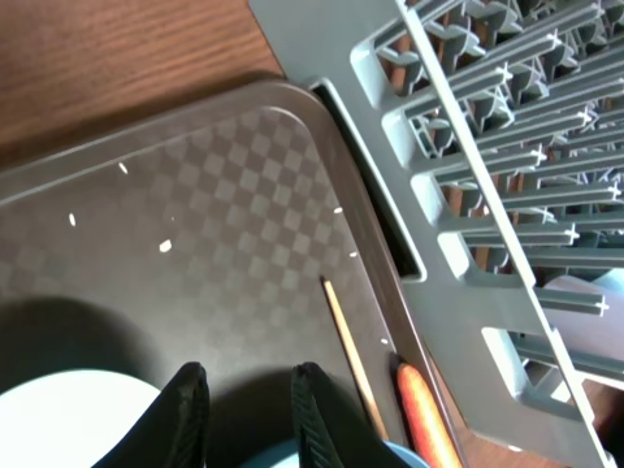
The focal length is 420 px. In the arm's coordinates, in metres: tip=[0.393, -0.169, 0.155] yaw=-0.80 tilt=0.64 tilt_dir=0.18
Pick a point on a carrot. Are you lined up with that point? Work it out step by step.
Carrot: at (432, 441)
Where the gripper would land if lowered straight down: (141, 309)
Gap right in the image: about 0.202 m
Gap up in the image: about -0.098 m
Image right, in the arm's axes = (cos(yaw), sin(yaw)) = (cos(-0.80), sin(-0.80)) = (0.697, -0.717)
Image up, in the arm's axes = (-sin(yaw), cos(yaw)) = (0.717, 0.697)
Move = gap right * image right + gap up * image up = 0.202 * (0.697, -0.717) + (-0.098) * (0.717, 0.697) = (0.071, -0.213) m
Target = tip + move = (0.393, -0.169) + (0.071, -0.213) = (0.464, -0.382) m
Distance to move = sqrt(0.071^2 + (-0.213)^2) = 0.225 m
Lined up (within 0.02 m)? 0.225 >= 0.02, so no
